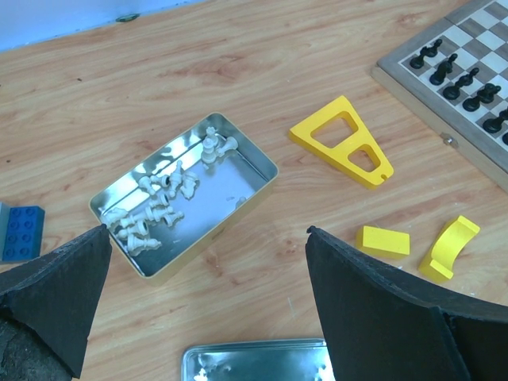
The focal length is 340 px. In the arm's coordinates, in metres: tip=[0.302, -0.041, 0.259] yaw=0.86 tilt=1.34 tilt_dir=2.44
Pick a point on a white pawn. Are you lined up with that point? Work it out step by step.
White pawn: pixel (231, 143)
Where the gripper would land if lowered straight down: (221, 309)
Gap right in the picture ~ 0.014 m
Gap up in the picture ~ 0.197 m
Picture right, in the arm's axes = (cos(yaw), sin(yaw)) = (cos(0.86), sin(0.86)) = (0.652, 0.758)
Picture up, in the arm's axes = (-sin(yaw), cos(yaw)) = (-0.758, 0.652)
Move = gap right * picture right + gap up * picture up = 0.014 * (0.652, 0.758) + 0.197 * (-0.758, 0.652) = (-0.140, 0.139) m
Target = tip + move = (0.302, -0.041) + (-0.140, 0.139) = (0.162, 0.098) m
Length of the move = sqrt((-0.140)**2 + 0.139**2) = 0.197 m
Lined up (within 0.02 m)? 0.197 >= 0.02, so no
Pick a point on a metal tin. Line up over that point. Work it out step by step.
Metal tin: pixel (236, 178)
Where the gripper would land if lowered straight down: (221, 309)
Gap right in the picture ~ 0.020 m
Gap up in the picture ~ 0.156 m
Picture right, in the arm's axes = (cos(yaw), sin(yaw)) = (cos(0.86), sin(0.86)) = (0.652, 0.758)
Picture up, in the arm's axes = (-sin(yaw), cos(yaw)) = (-0.758, 0.652)
Move = gap right * picture right + gap up * picture up = 0.020 * (0.652, 0.758) + 0.156 * (-0.758, 0.652) = (-0.105, 0.117) m
Target = tip + move = (0.302, -0.041) + (-0.105, 0.117) = (0.197, 0.076) m
Length of the move = sqrt((-0.105)**2 + 0.117**2) = 0.157 m
Lined up before the move (within 0.02 m)? 0.157 >= 0.02, so no
